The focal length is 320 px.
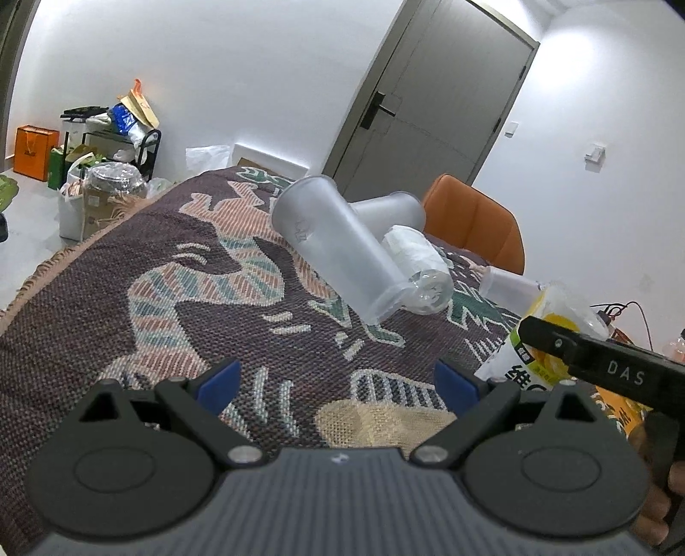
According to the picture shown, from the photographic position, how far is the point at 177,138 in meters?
1.54

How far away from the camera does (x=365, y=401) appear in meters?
0.21

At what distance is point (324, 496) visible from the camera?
47 mm

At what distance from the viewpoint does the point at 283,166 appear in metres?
1.68

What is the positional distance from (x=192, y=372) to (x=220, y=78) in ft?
5.93

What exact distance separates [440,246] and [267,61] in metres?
1.49

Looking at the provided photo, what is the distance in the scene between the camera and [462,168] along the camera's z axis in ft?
5.83

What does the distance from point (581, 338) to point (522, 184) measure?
1.60 m

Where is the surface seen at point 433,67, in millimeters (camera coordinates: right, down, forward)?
(541, -1245, 1444)

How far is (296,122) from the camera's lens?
5.197 ft

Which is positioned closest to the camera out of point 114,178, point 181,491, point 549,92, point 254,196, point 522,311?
point 181,491

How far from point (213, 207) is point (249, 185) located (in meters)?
0.14

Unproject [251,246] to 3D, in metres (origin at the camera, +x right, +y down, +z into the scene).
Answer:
(-0.089, -0.039, 0.314)

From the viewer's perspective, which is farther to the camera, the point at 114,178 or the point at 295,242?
the point at 114,178

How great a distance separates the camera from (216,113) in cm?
150.3

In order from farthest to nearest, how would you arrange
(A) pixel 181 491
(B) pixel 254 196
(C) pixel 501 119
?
(C) pixel 501 119, (B) pixel 254 196, (A) pixel 181 491

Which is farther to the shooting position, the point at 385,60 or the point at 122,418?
the point at 385,60

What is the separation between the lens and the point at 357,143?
167.1cm

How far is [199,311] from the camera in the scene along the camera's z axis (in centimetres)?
21.2

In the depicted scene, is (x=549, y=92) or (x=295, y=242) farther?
(x=549, y=92)

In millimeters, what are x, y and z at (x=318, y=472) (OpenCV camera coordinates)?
(-4, 36, 54)

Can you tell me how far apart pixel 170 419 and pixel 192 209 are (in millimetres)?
299

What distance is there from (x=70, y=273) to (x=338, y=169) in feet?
5.62
